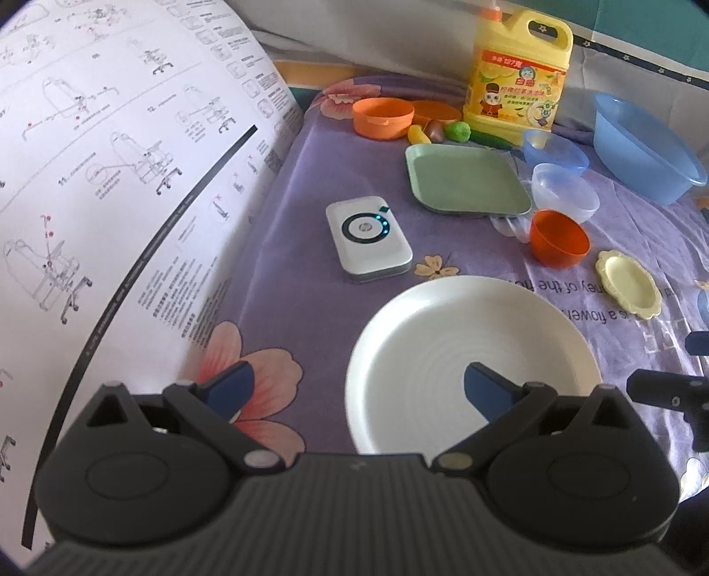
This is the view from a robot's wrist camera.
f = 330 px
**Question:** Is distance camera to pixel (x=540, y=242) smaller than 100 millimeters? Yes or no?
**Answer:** no

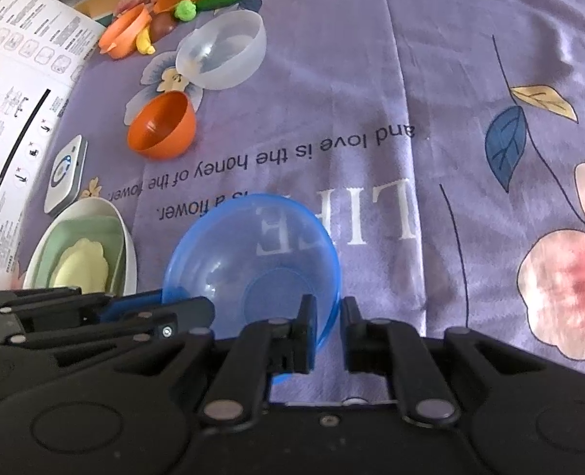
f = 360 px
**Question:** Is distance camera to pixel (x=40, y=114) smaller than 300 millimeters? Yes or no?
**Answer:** no

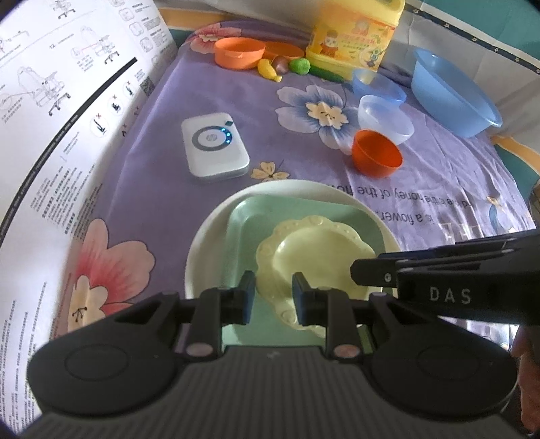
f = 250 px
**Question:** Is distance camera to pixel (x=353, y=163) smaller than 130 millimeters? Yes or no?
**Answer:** no

